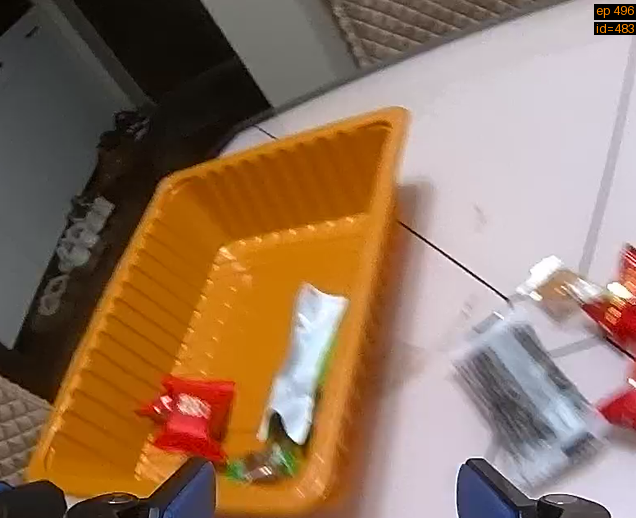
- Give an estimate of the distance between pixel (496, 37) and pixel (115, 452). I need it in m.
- approx. 0.492 meters
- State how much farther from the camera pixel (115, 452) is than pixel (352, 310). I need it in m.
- approx. 0.083 meters
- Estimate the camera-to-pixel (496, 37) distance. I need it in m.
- approx. 0.551 meters
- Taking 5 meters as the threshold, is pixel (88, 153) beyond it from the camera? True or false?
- false
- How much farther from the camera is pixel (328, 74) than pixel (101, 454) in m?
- approx. 1.142 meters
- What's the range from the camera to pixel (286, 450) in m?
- approx. 0.320 meters
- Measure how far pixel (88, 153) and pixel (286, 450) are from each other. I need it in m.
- approx. 2.749 meters
